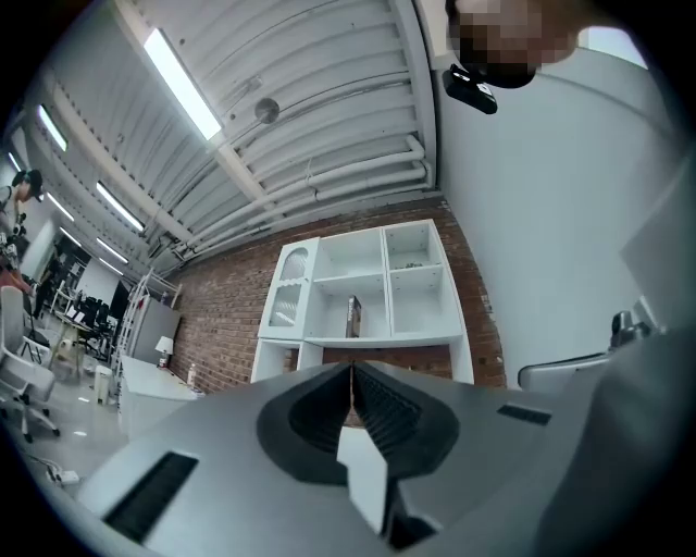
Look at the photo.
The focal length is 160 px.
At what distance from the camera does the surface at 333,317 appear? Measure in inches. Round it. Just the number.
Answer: 40
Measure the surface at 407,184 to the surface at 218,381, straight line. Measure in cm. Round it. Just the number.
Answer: 246
